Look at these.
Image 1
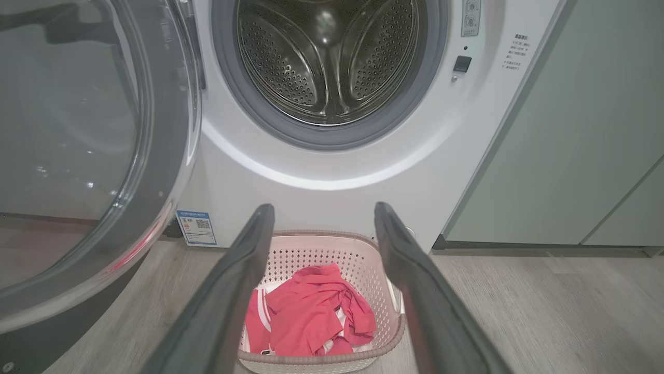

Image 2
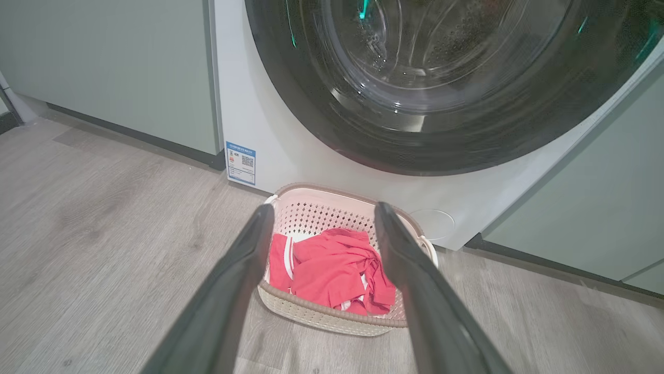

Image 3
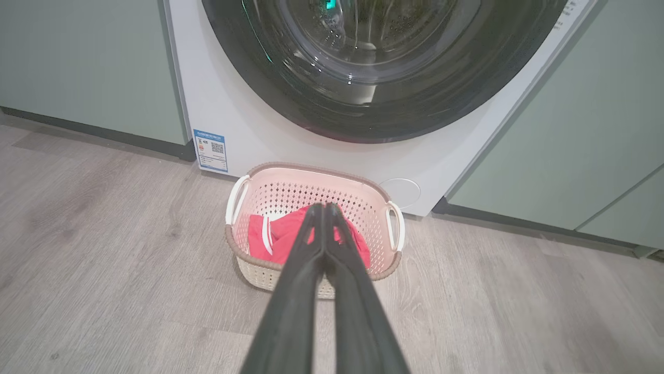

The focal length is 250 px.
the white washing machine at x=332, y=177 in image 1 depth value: 52.9 centimeters.
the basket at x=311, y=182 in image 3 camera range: 57.8 centimeters.
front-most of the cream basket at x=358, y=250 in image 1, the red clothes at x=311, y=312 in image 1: The red clothes.
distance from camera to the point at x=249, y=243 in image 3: 54.7 centimeters.
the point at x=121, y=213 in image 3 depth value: 56.3 centimeters.
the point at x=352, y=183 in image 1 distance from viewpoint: 52.8 centimeters.
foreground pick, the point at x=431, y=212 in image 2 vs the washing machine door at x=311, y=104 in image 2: The washing machine door at x=311, y=104 in image 2.
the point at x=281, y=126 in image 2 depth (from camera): 50.4 centimeters.
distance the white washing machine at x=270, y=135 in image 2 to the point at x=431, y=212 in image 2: 39.2 centimeters.
